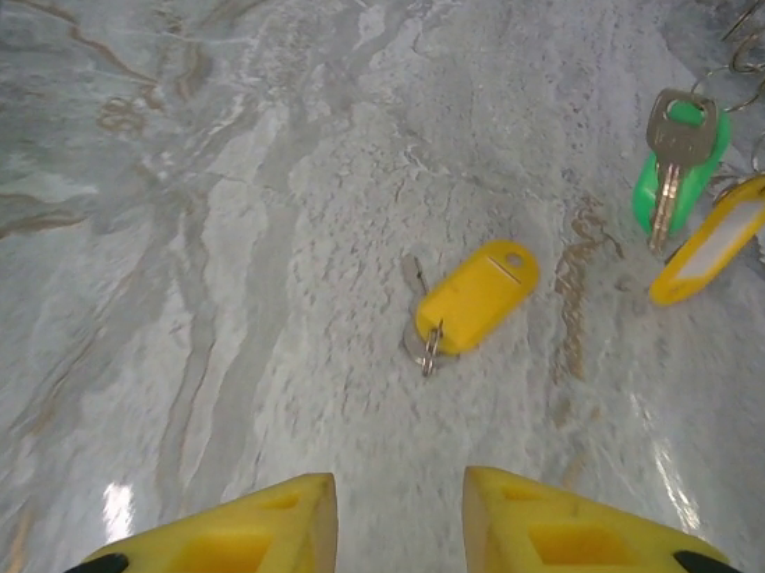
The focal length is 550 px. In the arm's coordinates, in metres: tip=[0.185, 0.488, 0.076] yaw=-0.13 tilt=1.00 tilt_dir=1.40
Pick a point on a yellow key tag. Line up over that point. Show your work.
Yellow key tag: pixel (499, 275)
Spot straight below the gripper: (388, 541)
Offset right in the image ≈ 0.036 m
Offset up in the image ≈ 0.077 m
Image right, in the arm's axes = (cos(yaw), sin(yaw)) = (cos(-0.13), sin(-0.13)) = (0.992, -0.130)
Image up, in the arm's axes = (-sin(yaw), cos(yaw)) = (0.130, 0.992)
Move = offset right · image right + offset up · image up = 0.036 · (0.992, -0.130) + 0.077 · (0.130, 0.992) = (0.046, 0.072) m
Target = tip + move = (0.185, 0.488) + (0.046, 0.072) = (0.231, 0.560) m
Length of the move = √(0.046² + 0.072²) = 0.085 m
Lined up to begin with (within 0.02 m)? 0.085 ≥ 0.02, so no
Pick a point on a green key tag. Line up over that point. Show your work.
Green key tag: pixel (694, 181)
Spot straight below the gripper: (388, 541)
Offset right in the image ≈ 0.093 m
Offset up in the image ≈ 0.094 m
Image right, in the arm's axes = (cos(yaw), sin(yaw)) = (cos(-0.13), sin(-0.13)) = (0.992, -0.130)
Image up, in the arm's axes = (-sin(yaw), cos(yaw)) = (0.130, 0.992)
Move = offset right · image right + offset up · image up = 0.093 · (0.992, -0.130) + 0.094 · (0.130, 0.992) = (0.104, 0.081) m
Target = tip + move = (0.185, 0.488) + (0.104, 0.081) = (0.289, 0.569) m
Length of the move = √(0.104² + 0.081²) = 0.132 m
Lined up to begin with (within 0.02 m)? 0.132 ≥ 0.02, so no
